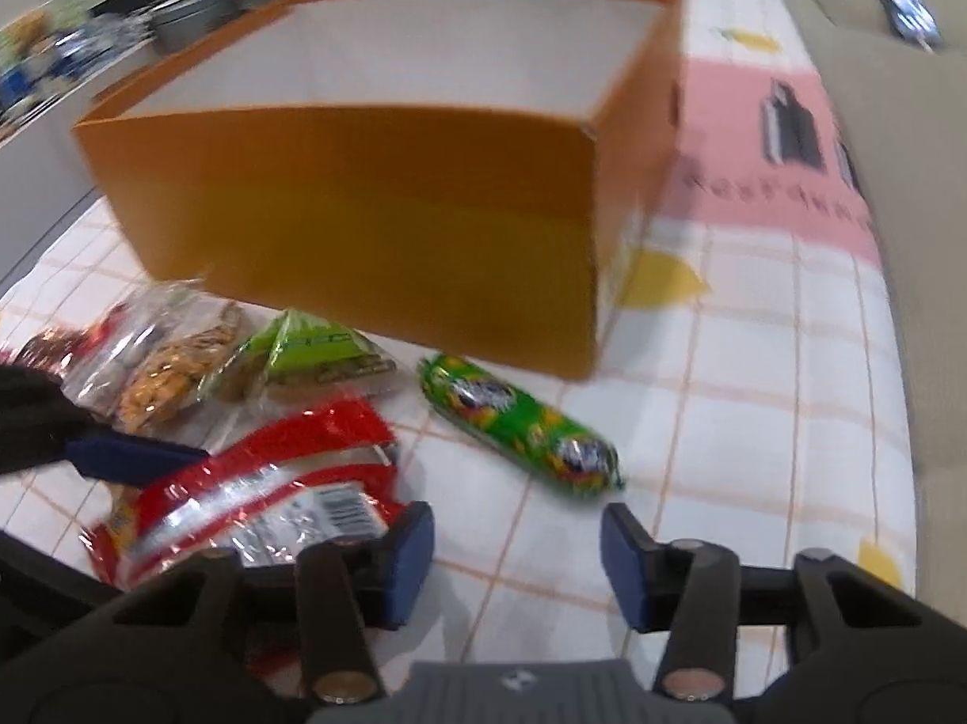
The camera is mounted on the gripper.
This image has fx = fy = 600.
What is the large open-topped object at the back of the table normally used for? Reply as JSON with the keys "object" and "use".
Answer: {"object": "box", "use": "holding or storing things"}
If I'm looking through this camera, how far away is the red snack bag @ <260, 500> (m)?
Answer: 0.162
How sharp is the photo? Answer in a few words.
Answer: Somewhat blurry and grainy
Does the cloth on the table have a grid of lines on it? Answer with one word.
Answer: Yes
